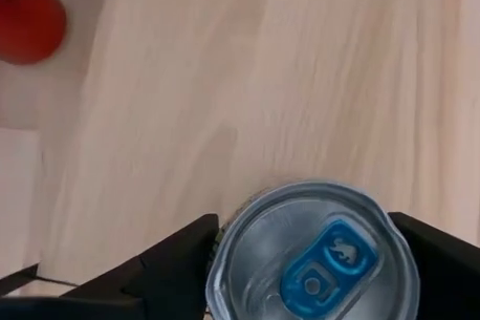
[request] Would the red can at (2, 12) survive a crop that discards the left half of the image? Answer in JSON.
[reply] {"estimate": "no"}
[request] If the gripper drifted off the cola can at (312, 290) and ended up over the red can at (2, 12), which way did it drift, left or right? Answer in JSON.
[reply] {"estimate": "left"}
